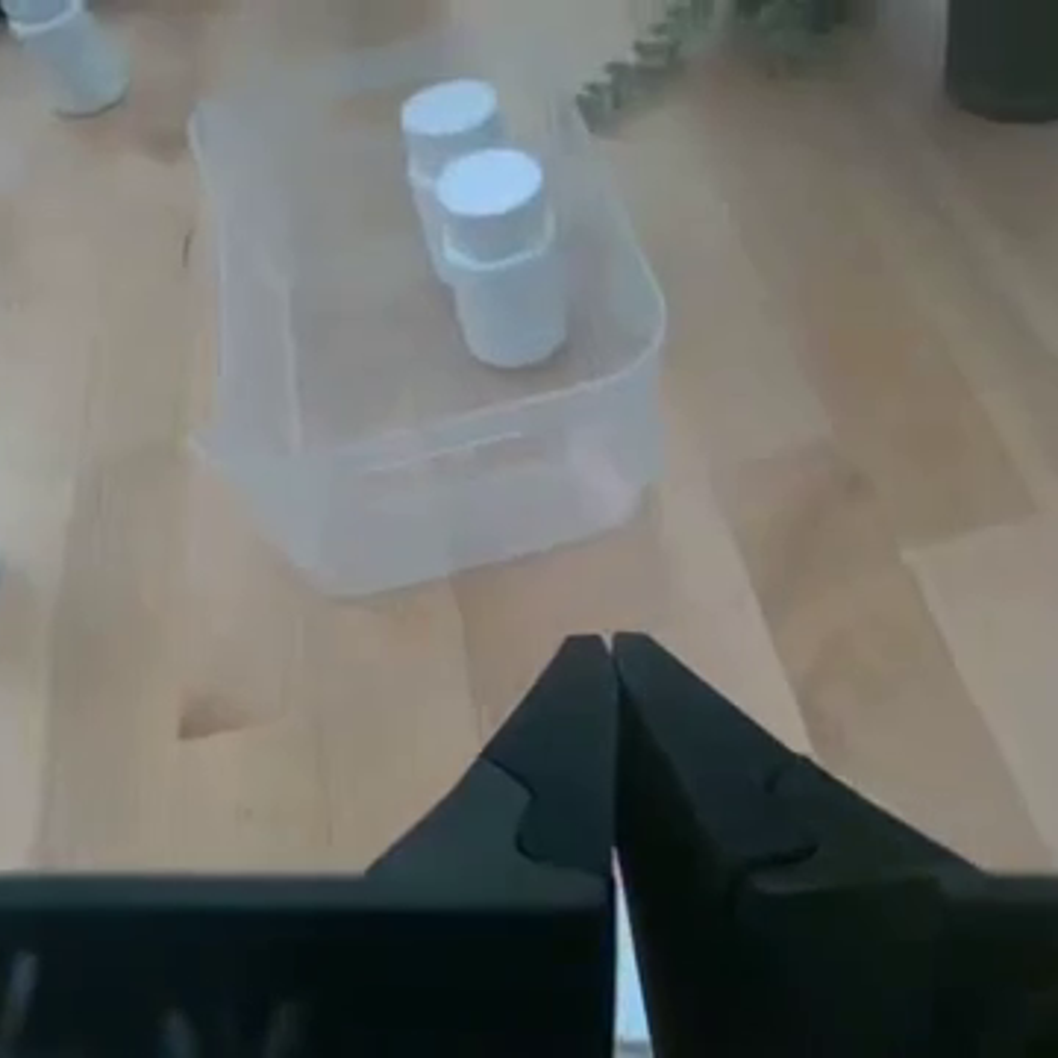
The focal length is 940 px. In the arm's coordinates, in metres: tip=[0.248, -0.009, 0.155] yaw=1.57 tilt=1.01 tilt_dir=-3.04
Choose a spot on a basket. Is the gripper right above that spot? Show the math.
Basket: pixel (421, 442)
Where the gripper would land: (646, 983)
Error right in the image ≈ -0.045 m
Error up in the image ≈ 0.117 m
Image right, in the arm's axes = (cos(yaw), sin(yaw)) = (cos(1.57), sin(1.57)) = (0.001, 1.000)
Image up, in the arm's axes = (-sin(yaw), cos(yaw)) = (-1.000, 0.001)
Move = error right × image right + error up × image up = -0.045 × (0.001, 1.000) + 0.117 × (-1.000, 0.001) = (-0.117, -0.045) m
Goal = tip + move = (0.248, -0.009) + (-0.117, -0.045) = (0.131, -0.054) m
Length of the move = √((-0.117)² + (-0.045)²) = 0.125 m
Lined up (within 0.02 m)? 0.125 ≥ 0.02, so no
